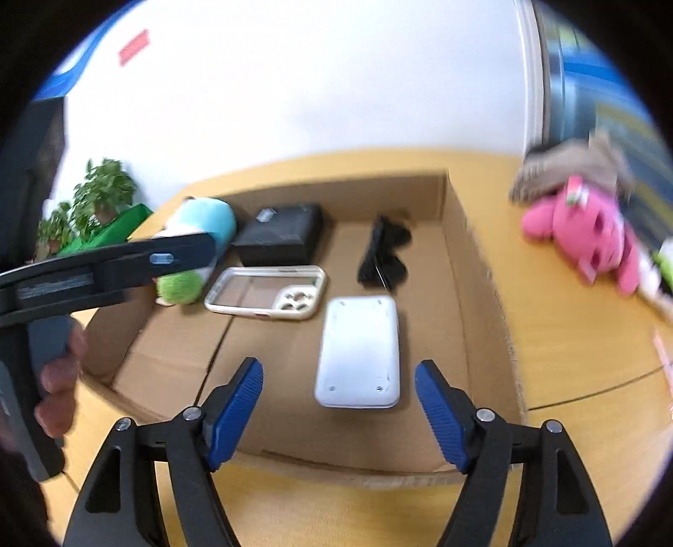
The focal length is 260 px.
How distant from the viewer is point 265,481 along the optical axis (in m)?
0.164

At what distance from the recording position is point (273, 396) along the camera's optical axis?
0.712ft

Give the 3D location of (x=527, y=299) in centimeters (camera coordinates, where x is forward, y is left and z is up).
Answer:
(25.1, -22.7, -0.9)

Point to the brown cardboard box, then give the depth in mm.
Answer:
(475, 295), 206 mm

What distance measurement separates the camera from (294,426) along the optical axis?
0.644 ft

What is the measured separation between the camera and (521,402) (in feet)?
0.351

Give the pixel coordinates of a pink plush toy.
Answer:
(585,232)

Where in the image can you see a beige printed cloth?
(572, 168)

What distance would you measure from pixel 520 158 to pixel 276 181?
2.619 feet

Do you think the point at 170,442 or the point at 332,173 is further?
the point at 332,173

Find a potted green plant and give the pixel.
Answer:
(97, 189)

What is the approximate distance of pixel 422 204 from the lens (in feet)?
1.161

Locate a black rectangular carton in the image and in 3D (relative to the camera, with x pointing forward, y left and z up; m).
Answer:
(282,238), at (0.319, 0.071, 0.068)

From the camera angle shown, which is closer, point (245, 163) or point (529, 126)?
point (529, 126)

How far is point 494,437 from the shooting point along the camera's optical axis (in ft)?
0.198

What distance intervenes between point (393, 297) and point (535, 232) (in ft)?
0.889

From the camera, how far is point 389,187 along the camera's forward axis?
1.125 ft

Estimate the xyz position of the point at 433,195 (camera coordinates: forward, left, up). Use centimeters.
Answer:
(34.0, -13.7, 14.0)

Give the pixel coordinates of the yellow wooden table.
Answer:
(568,337)

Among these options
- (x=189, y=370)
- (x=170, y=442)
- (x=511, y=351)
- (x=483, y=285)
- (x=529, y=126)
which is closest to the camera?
(x=170, y=442)

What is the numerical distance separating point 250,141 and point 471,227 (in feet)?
2.797

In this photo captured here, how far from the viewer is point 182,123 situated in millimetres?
708

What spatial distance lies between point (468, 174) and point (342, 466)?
2.101 ft
